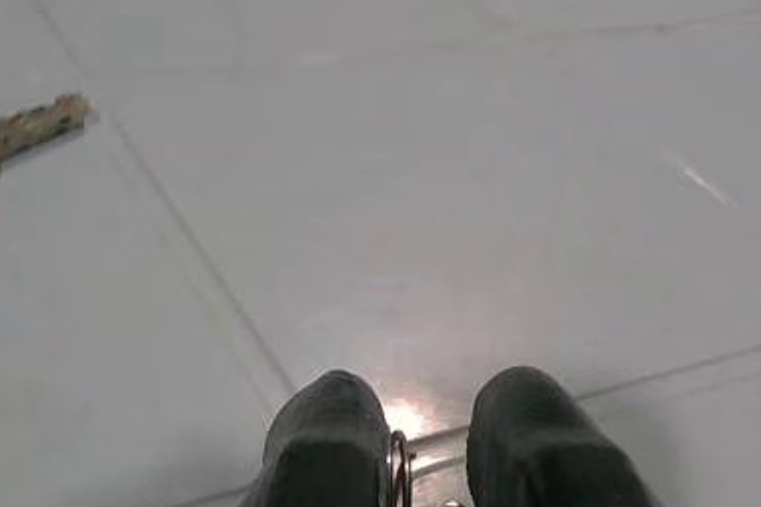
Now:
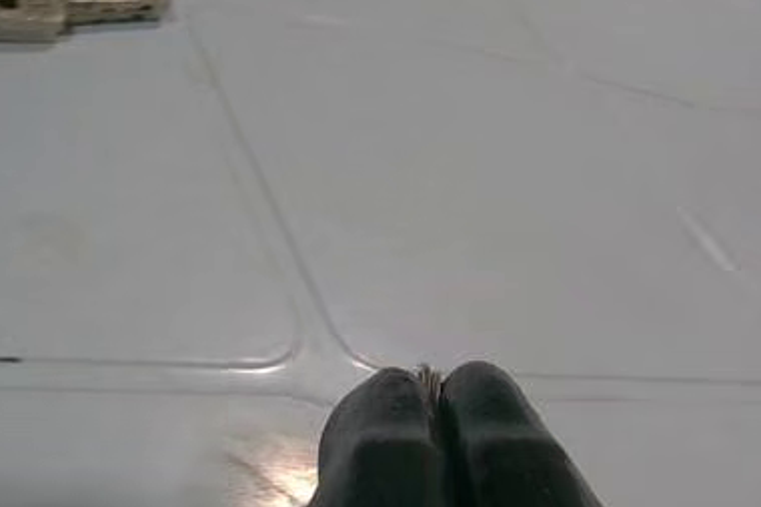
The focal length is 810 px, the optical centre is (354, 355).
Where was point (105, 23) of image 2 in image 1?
[28, 148]
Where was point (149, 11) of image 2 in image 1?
[69, 121]
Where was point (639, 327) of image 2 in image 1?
[648, 312]
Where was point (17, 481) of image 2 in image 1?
out of view
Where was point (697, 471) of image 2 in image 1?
[739, 465]
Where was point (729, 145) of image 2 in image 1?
[716, 60]
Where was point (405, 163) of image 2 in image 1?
[363, 202]
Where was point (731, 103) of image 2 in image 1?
[711, 8]
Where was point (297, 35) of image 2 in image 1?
[226, 92]
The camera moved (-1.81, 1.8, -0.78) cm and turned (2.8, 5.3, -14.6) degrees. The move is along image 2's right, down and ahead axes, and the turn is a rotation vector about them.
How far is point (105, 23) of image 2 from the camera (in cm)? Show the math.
In image 1: (28, 148)
Lens distortion: small
Without the rotation = (28, 148) rotated by (-2.8, -5.3, 14.6) degrees = (4, 95)
Shift in x = 4 - 105 = -101 px
Pixels from centre = 4 - 354 = -350 px
Depth = (focal length · move right - pixels from centre · move ahead) / shift = (810 · (-1.81) - (-350) · (-0.78)) / (-101) = (-1466.1 - 273) / (-101) = -1739.1 / (-101) = 17.2 cm
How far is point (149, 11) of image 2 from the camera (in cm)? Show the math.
In image 1: (69, 121)
Lens distortion: small
Without the rotation = (69, 121) rotated by (-2.8, -5.3, 14.6) degrees = (53, 81)
Shift in x = 53 - 149 = -96 px
Pixels from centre = 53 - 354 = -301 px
Depth = (focal length · move right - pixels from centre · move ahead) / shift = (810 · (-1.81) - (-301) · (-0.78)) / (-96) = (-1466.1 - 234.78) / (-96) = -1700.88 / (-96) = 17.7 cm
